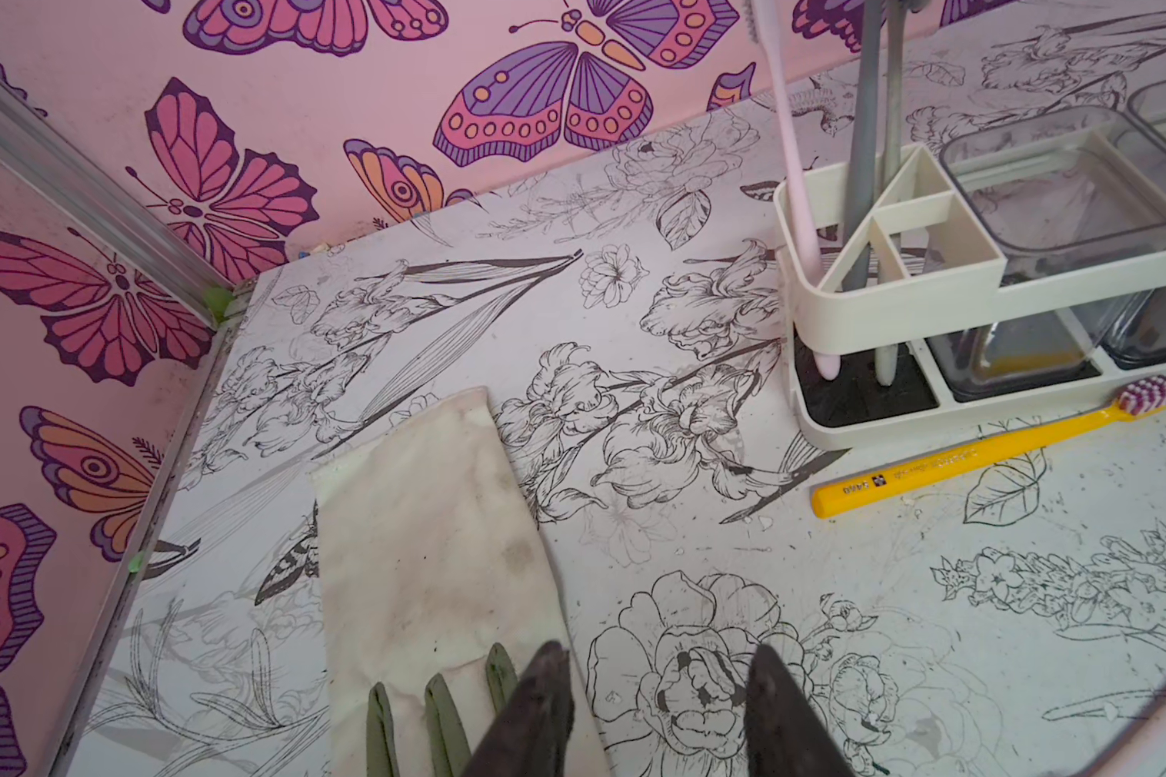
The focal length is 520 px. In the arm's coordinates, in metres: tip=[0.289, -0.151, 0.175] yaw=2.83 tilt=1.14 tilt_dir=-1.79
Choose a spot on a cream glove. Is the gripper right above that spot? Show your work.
Cream glove: pixel (424, 551)
Spot straight below the gripper: (738, 750)
Error right in the image ≈ -0.167 m
Error up in the image ≈ 0.091 m
Image right, in the arm's axes = (cos(yaw), sin(yaw)) = (cos(2.83), sin(2.83)) = (-0.952, 0.307)
Image up, in the arm's axes = (-sin(yaw), cos(yaw)) = (-0.307, -0.952)
Move = error right × image right + error up × image up = -0.167 × (-0.952, 0.307) + 0.091 × (-0.307, -0.952) = (0.131, -0.138) m
New position = tip + move = (0.289, -0.151) + (0.131, -0.138) = (0.420, -0.289) m
Length of the move = √(0.131² + (-0.138)²) = 0.190 m
Lined up (within 0.02 m)? 0.190 ≥ 0.02, so no
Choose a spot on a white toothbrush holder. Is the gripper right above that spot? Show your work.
White toothbrush holder: pixel (1062, 265)
Spot straight below the gripper: (738, 750)
Error right in the image ≈ 0.150 m
Error up in the image ≈ 0.137 m
Image right, in the arm's axes = (cos(yaw), sin(yaw)) = (cos(2.83), sin(2.83)) = (-0.952, 0.307)
Image up, in the arm's axes = (-sin(yaw), cos(yaw)) = (-0.307, -0.952)
Move = error right × image right + error up × image up = 0.150 × (-0.952, 0.307) + 0.137 × (-0.307, -0.952) = (-0.185, -0.084) m
New position = tip + move = (0.289, -0.151) + (-0.185, -0.084) = (0.104, -0.235) m
Length of the move = √((-0.185)² + (-0.084)²) = 0.203 m
Lined up (within 0.02 m)? 0.203 ≥ 0.02, so no
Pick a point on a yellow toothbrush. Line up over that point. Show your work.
Yellow toothbrush: pixel (984, 453)
Spot straight below the gripper: (738, 750)
Error right in the image ≈ 0.136 m
Error up in the image ≈ 0.112 m
Image right, in the arm's axes = (cos(yaw), sin(yaw)) = (cos(2.83), sin(2.83)) = (-0.952, 0.307)
Image up, in the arm's axes = (-sin(yaw), cos(yaw)) = (-0.307, -0.952)
Move = error right × image right + error up × image up = 0.136 × (-0.952, 0.307) + 0.112 × (-0.307, -0.952) = (-0.164, -0.065) m
New position = tip + move = (0.289, -0.151) + (-0.164, -0.065) = (0.125, -0.216) m
Length of the move = √((-0.164)² + (-0.065)²) = 0.176 m
Lined up already (within 0.02 m)? 0.176 ≥ 0.02, so no
